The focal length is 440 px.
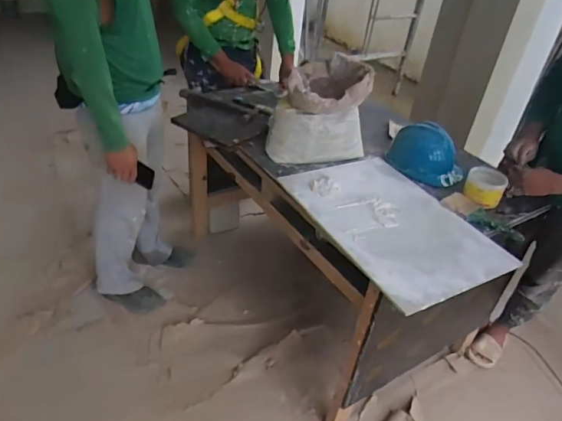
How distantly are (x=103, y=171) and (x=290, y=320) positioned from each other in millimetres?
914

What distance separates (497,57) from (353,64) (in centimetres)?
91.6

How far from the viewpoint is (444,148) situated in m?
1.45

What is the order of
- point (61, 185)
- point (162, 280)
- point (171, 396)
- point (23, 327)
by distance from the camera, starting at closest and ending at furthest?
1. point (171, 396)
2. point (23, 327)
3. point (162, 280)
4. point (61, 185)

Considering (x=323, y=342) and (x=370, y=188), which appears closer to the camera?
(x=370, y=188)

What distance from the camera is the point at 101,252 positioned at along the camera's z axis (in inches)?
67.85

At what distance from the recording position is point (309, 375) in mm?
1656

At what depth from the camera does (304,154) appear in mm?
1402

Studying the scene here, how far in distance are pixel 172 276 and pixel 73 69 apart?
3.505 feet

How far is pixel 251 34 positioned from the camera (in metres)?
2.01

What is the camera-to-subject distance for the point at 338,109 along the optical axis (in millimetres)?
1304

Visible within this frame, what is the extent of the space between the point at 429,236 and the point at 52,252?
1706 millimetres

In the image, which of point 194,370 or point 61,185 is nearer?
point 194,370

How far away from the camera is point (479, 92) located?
2030mm

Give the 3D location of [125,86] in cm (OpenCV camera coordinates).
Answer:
(-47.5, -37.8, 134.6)

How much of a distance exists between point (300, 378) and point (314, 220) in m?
0.75

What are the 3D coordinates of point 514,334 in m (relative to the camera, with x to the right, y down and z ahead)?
(0.973, 0.519, 1.807)

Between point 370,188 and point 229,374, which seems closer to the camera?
point 370,188

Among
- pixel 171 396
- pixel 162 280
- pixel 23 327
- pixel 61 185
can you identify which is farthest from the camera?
pixel 61 185

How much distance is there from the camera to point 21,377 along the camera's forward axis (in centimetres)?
158.4

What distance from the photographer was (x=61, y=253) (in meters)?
2.04

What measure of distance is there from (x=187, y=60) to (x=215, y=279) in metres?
1.02

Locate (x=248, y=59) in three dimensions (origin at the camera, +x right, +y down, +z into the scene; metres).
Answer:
(-0.160, -0.736, 2.135)
